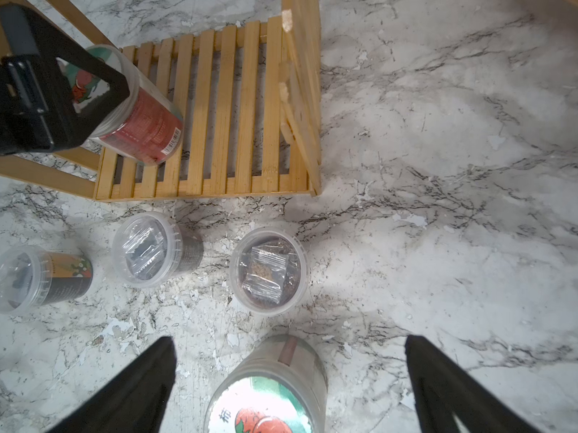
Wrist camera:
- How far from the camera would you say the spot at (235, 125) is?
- Around 30.5cm.
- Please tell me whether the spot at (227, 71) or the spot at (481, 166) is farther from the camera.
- The spot at (227, 71).
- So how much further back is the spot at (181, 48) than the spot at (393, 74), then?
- That's about 4.4cm.
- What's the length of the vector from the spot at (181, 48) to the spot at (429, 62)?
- Just about 31.1cm.
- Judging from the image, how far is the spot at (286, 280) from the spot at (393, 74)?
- About 24.7cm, straight-line.
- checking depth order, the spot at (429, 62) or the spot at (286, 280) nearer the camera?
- The spot at (286, 280), by the look of it.
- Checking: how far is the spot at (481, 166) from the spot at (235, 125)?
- I'd say 27.4cm.
